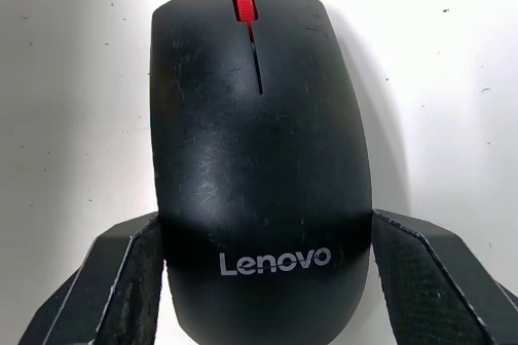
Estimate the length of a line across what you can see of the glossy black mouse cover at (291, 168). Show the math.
Actual size ≈ 5.3 cm
Endpoints: (156, 185), (366, 159)
Size in pixels = √((366 − 156)² + (185 − 159)²) = 212 px
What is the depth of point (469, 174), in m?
0.130
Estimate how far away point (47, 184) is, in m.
0.129
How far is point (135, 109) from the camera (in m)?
0.135
